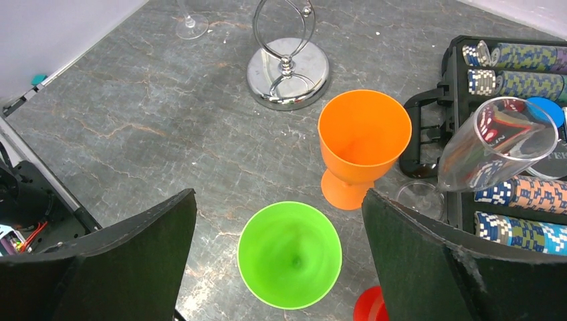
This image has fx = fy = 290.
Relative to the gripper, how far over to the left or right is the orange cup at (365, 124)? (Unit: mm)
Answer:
right: 94 mm
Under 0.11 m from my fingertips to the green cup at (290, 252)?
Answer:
no
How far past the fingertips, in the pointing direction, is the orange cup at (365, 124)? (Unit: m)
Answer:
0.153 m
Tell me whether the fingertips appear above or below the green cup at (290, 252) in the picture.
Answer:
above
